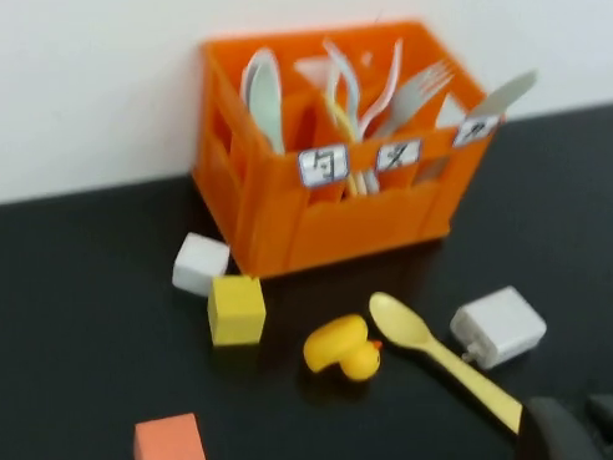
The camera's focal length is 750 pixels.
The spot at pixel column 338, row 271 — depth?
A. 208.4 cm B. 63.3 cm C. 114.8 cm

B.

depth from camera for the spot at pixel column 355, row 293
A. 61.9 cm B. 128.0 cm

A.

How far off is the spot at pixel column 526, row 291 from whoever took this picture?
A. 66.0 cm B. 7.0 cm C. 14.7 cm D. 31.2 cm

A.

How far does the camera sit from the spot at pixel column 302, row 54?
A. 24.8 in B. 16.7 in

A.

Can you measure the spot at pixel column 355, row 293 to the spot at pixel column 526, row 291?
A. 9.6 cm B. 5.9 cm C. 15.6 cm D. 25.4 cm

C.

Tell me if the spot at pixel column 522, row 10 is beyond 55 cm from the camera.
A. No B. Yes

B.

